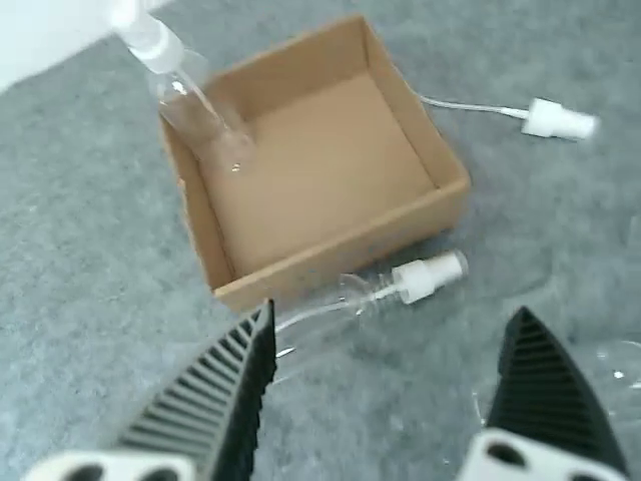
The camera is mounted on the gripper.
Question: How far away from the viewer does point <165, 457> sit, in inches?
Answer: 2.9

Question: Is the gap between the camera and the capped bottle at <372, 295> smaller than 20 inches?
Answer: Yes

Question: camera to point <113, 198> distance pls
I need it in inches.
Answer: 14.0

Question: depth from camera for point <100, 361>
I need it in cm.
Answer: 30.7

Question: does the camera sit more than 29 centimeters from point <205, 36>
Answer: Yes

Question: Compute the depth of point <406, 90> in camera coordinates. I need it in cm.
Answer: 29.0

